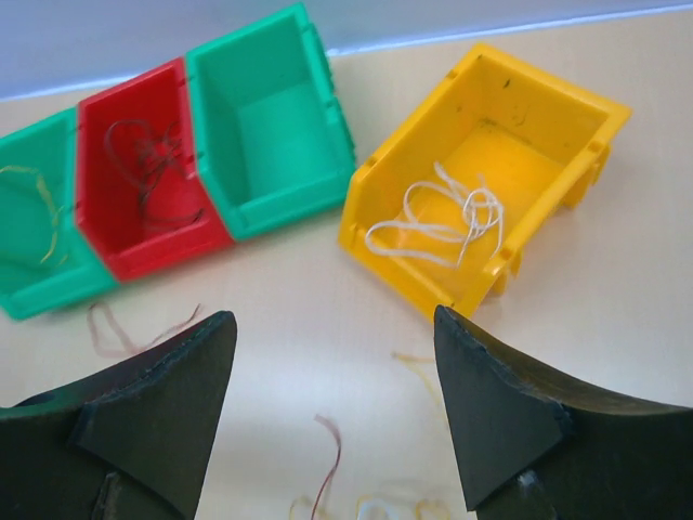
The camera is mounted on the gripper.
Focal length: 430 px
- The yellow bin at pixel [509, 129] — how long is it (cm)? Roughly is fine.
= 18
- Could you estimate how far the red bin at pixel [147, 216] is from the camera (cm)? Roughly is fine.
= 44
- Tell me the distance between the camera and the yellow bin at pixel [509, 129]. (in cm) Roughly is fine.
= 36
